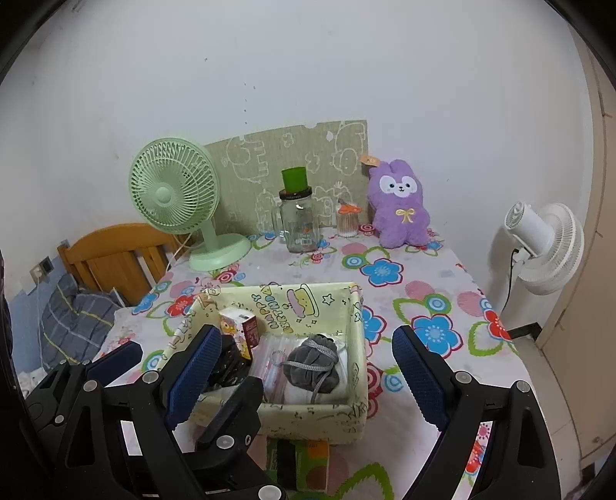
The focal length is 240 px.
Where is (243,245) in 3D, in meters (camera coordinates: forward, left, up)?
(0.590, 0.161, 0.045)

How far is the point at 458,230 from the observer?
2.035 ft

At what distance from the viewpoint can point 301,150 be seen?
21.83 inches

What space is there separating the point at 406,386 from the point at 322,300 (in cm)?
14.7

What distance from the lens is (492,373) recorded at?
0.209m

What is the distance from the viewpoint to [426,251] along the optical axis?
18.68 inches

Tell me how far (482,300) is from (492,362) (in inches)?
5.17

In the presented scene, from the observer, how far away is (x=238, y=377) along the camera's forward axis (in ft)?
0.785

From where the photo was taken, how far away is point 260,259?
0.543m

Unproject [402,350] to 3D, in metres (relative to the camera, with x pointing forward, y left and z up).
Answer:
(0.100, -0.045, -0.041)

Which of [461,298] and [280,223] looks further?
[280,223]

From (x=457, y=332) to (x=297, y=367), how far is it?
0.774 feet

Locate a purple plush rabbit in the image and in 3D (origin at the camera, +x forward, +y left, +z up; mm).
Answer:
(400, 204), at (479, -207, 129)

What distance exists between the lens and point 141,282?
79.6cm

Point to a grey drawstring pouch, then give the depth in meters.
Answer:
[314, 362], 0.220 meters

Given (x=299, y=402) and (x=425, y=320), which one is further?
(x=425, y=320)

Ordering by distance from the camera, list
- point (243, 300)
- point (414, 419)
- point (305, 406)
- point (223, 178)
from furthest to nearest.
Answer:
point (223, 178) > point (243, 300) > point (414, 419) > point (305, 406)

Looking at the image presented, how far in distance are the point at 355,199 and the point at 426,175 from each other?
0.213m

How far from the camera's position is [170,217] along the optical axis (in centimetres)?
42.5

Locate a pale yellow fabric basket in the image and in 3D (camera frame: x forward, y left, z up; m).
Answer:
(354, 319), at (0.216, -0.046, -0.053)

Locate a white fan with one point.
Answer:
(547, 246)

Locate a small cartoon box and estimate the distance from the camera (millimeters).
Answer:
[241, 327], 251 millimeters
